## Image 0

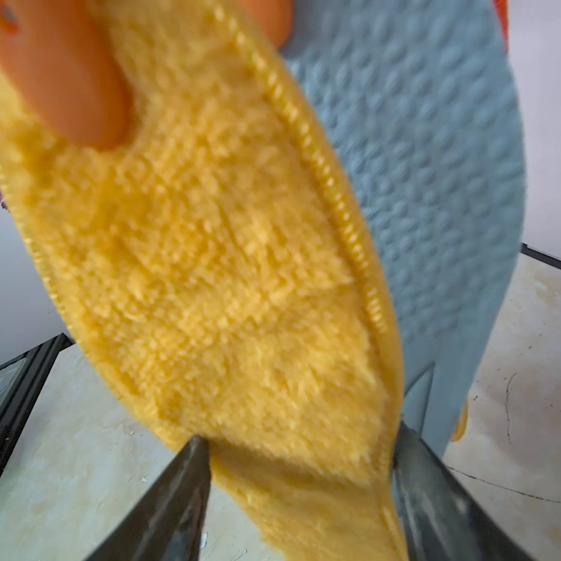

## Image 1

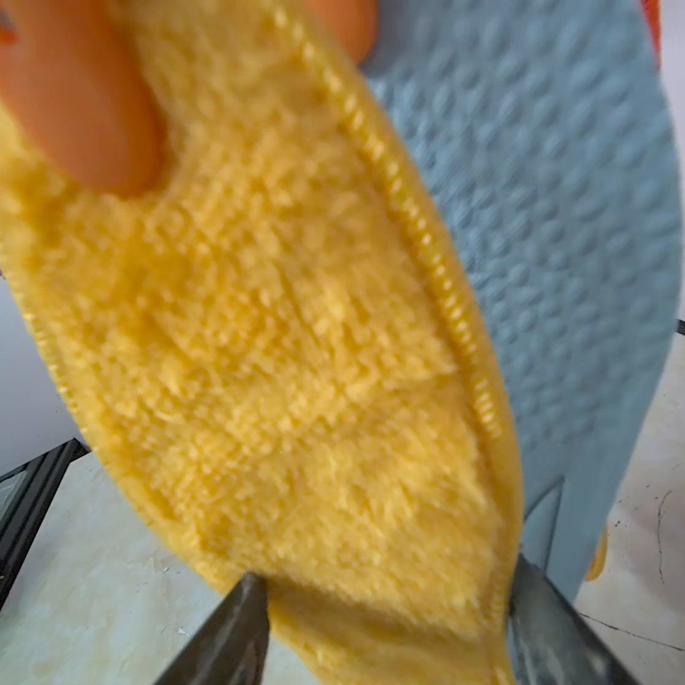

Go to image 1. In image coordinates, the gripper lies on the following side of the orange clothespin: right.
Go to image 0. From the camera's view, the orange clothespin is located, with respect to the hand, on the left.
